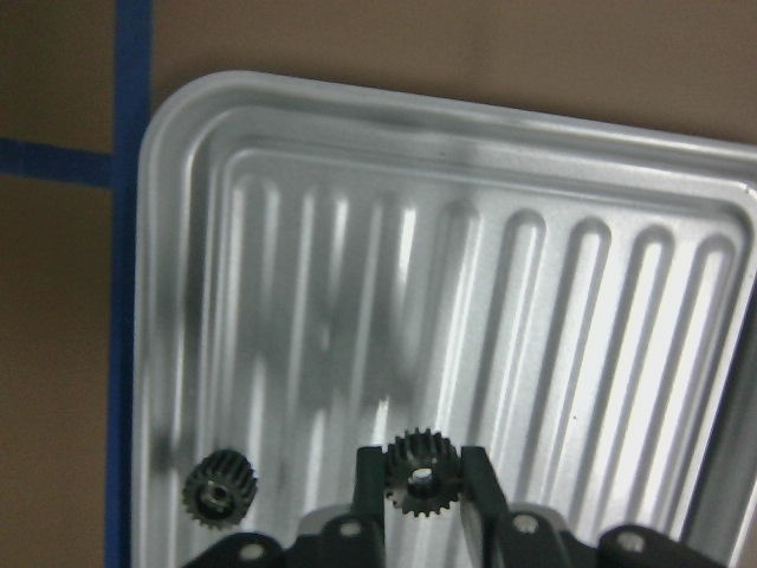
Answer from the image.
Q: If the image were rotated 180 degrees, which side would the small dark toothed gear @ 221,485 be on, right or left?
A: right
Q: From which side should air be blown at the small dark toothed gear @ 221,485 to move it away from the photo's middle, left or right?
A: right
